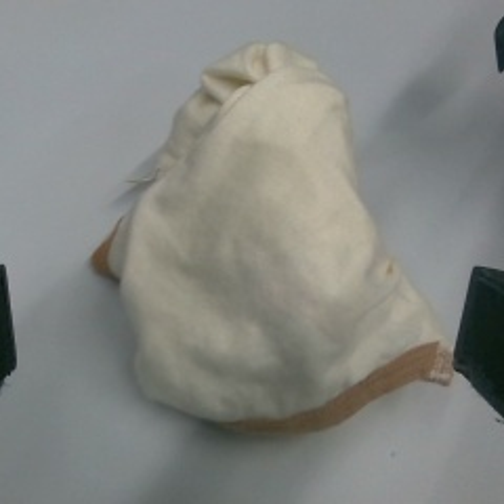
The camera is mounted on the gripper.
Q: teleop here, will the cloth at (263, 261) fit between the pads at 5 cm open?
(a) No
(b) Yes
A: a
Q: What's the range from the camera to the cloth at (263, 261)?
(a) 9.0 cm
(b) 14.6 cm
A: b
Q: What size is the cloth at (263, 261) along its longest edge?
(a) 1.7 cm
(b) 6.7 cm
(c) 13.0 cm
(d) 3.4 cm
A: c
